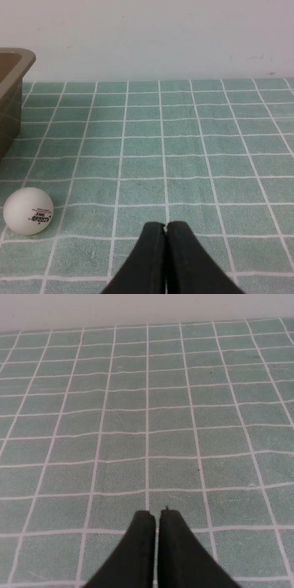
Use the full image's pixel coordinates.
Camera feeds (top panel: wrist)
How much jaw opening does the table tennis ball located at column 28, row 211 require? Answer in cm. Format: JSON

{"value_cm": 4.0}

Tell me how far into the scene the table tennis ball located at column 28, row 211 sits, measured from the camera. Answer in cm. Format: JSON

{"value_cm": 30.2}

